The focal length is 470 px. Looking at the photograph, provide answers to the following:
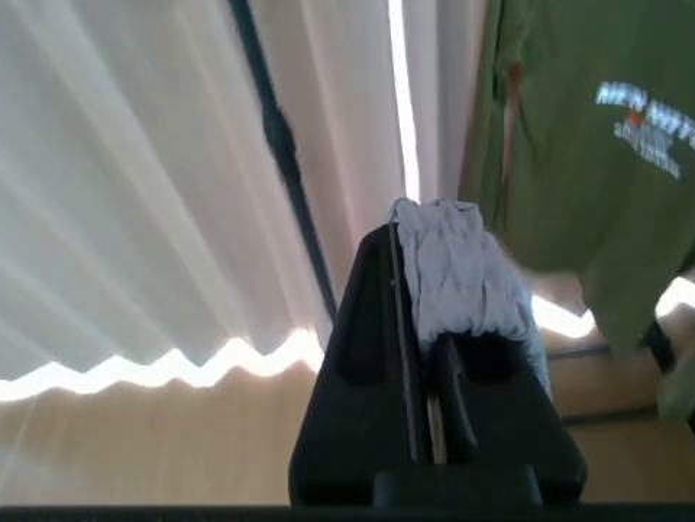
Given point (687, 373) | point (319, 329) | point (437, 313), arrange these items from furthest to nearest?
1. point (319, 329)
2. point (687, 373)
3. point (437, 313)

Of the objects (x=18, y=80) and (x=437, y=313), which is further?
(x=18, y=80)

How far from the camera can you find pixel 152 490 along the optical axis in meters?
1.208

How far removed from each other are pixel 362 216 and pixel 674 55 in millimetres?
597

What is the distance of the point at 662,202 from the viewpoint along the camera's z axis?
0.547 m

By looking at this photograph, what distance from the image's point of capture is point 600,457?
3.312 ft

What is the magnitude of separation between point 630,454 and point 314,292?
78.5 cm

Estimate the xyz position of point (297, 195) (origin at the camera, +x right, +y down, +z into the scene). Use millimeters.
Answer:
(-65, -86, 616)

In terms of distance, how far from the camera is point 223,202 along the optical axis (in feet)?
2.861

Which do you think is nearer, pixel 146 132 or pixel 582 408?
pixel 146 132

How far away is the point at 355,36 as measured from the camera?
2.125ft

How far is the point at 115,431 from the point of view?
1327 millimetres

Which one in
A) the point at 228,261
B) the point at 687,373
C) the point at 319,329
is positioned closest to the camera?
the point at 687,373

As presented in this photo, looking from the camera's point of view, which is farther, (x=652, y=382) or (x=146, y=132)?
(x=652, y=382)

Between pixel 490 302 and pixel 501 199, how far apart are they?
0.771 m

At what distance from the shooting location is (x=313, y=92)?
29.39 inches

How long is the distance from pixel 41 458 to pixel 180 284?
692 mm

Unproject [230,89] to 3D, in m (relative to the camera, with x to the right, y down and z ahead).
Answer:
(-0.170, -0.252, 0.698)

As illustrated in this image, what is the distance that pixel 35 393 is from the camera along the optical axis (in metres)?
1.438

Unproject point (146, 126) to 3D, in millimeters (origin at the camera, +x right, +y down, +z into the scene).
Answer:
(-297, -199, 712)

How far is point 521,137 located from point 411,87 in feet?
0.577

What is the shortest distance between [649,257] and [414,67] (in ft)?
1.329

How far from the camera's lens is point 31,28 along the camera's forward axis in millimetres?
636
